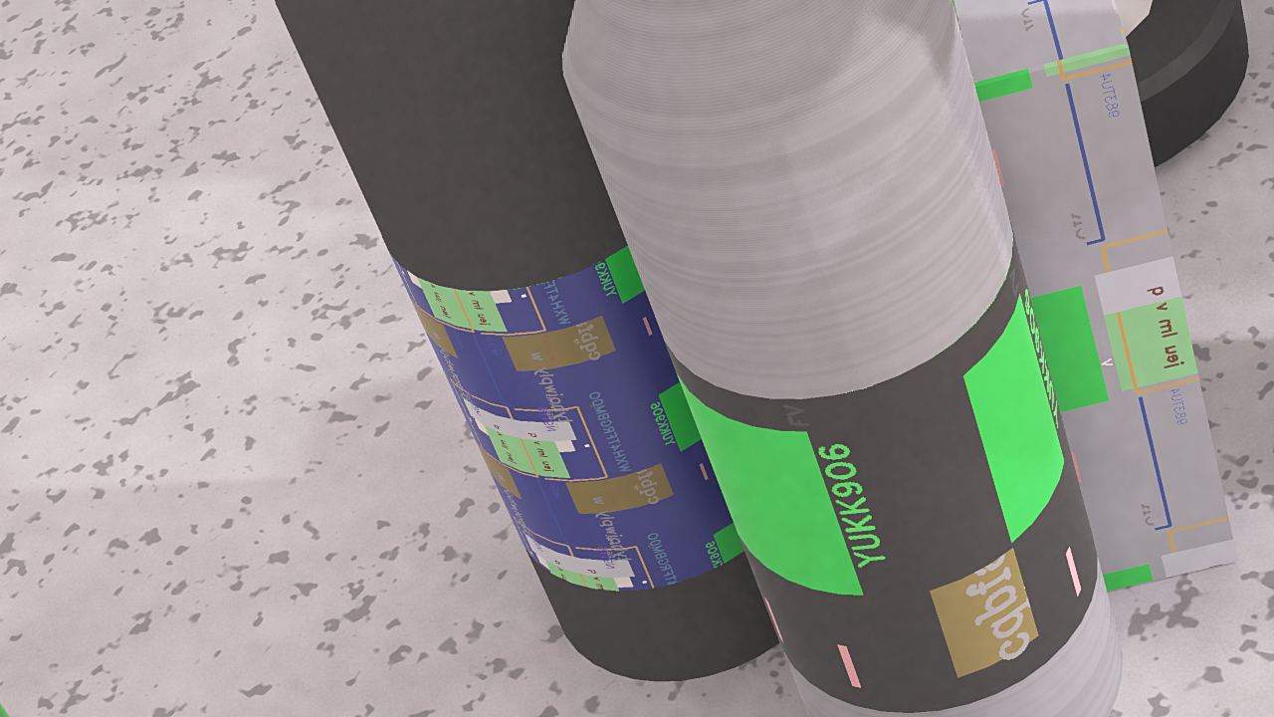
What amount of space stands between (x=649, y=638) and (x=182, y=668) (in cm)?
16.2

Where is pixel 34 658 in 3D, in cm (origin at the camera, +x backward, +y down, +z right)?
(-89.1, 9.5, -19.1)

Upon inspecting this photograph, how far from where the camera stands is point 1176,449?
0.748 metres

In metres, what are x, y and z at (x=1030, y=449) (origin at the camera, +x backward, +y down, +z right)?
(-0.683, 0.022, 0.096)

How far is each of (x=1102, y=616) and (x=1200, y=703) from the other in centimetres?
3.7

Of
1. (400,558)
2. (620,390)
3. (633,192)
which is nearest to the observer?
(633,192)

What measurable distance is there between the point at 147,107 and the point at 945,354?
537 millimetres

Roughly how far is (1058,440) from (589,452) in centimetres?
12.6

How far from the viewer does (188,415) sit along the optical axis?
3.140 feet

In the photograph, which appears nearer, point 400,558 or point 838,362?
point 838,362

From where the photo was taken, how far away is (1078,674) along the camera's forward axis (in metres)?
0.733

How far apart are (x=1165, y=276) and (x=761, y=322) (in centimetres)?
13.0

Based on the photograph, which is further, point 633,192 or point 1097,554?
point 1097,554

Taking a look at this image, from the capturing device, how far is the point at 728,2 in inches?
23.11

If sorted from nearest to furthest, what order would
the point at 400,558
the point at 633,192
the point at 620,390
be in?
the point at 633,192 → the point at 620,390 → the point at 400,558

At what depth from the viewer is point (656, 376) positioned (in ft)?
2.400

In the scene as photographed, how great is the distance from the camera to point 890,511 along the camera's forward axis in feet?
2.198

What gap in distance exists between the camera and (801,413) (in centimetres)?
65.0

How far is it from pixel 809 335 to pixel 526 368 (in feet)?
0.379

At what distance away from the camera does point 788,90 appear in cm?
59.1

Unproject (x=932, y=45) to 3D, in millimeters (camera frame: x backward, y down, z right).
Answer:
(-606, -68, 64)

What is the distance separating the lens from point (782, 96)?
59.1cm

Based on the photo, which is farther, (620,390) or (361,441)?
(361,441)
